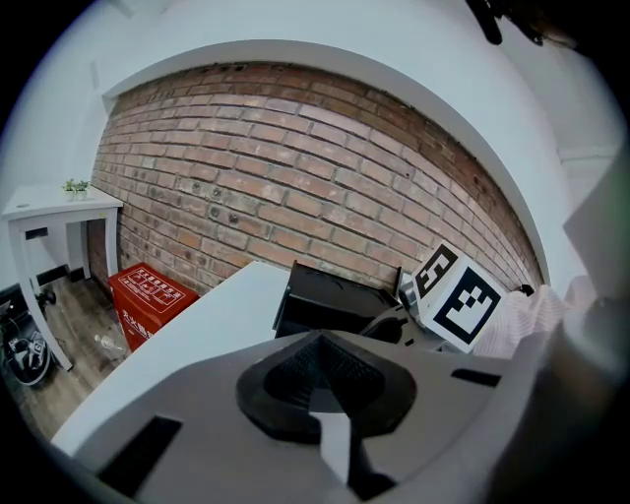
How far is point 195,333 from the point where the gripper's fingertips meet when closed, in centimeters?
18.1

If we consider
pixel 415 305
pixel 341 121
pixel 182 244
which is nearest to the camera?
pixel 415 305

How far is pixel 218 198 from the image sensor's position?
412 millimetres

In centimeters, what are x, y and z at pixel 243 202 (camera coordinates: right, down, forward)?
(-22.7, -15.8, 41.9)

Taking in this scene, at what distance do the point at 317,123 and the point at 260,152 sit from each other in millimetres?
199

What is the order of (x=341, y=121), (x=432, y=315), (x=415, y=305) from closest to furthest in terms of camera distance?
(x=432, y=315) < (x=415, y=305) < (x=341, y=121)

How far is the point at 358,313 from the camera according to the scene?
21.7cm

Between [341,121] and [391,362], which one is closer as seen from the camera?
[391,362]

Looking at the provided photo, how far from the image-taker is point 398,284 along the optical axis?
455mm

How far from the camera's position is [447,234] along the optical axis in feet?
1.50

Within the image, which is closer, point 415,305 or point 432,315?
point 432,315

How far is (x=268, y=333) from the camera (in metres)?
0.21

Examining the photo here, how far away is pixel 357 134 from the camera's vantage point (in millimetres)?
384

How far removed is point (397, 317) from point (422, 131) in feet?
2.06

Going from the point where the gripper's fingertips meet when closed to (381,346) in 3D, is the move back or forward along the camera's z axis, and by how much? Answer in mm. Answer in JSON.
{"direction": "back", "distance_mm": 30}

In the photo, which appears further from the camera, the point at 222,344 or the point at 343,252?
the point at 343,252

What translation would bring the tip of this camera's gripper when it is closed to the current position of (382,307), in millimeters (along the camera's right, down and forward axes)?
(122, 55, 162)

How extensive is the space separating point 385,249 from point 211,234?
1.908 feet

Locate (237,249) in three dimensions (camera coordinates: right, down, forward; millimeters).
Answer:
(-256, -12, 448)

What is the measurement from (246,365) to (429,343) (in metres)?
0.15

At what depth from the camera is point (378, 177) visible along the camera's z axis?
415mm

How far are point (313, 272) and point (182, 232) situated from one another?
0.50m

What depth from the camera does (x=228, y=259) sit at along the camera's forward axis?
453 millimetres

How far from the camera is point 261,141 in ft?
1.25

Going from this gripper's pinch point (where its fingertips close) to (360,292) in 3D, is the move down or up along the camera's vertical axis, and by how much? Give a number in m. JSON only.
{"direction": "down", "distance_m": 0.033}

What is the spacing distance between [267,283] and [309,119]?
50.5 cm

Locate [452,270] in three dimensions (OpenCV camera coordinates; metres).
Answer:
(0.110, 0.014, 0.095)
